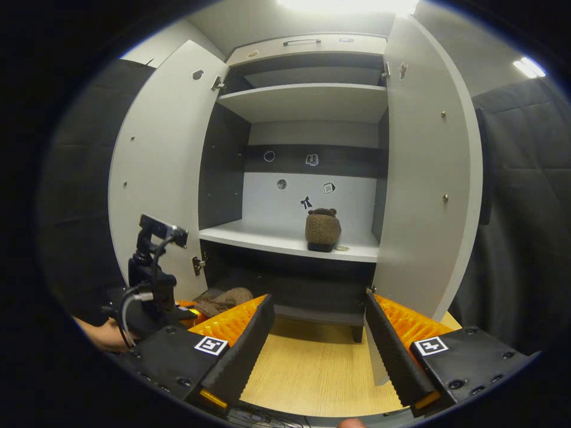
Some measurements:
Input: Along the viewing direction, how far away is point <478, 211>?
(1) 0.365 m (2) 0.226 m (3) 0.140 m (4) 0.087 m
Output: 4
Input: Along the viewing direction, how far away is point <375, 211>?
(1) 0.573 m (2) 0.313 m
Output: 1
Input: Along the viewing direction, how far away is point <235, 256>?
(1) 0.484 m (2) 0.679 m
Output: 2
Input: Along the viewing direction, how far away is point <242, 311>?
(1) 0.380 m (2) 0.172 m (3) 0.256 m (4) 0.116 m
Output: 4
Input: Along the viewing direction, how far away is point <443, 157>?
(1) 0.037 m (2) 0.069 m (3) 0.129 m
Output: 3
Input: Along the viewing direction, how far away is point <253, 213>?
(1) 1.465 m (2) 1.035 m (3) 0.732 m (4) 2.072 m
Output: 3
